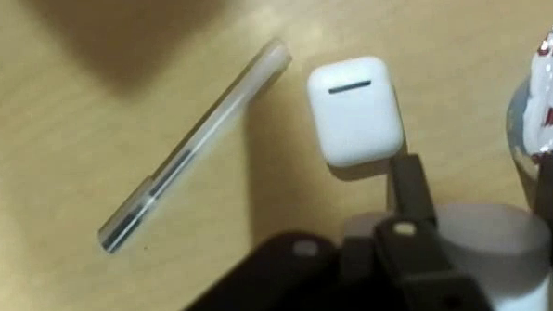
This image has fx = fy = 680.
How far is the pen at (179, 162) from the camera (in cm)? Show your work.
Real size ≈ 14.5 cm
Endpoints: (102, 248), (285, 46)
Size in pixels = √((285 - 102)² + (248 - 46)²) = 273 px
Depth = focal length · real size / size in pixels = 680 · 14.5 / 273 = 36.1 cm
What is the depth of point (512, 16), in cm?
36.7
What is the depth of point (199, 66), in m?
0.368
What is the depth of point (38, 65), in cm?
36.9
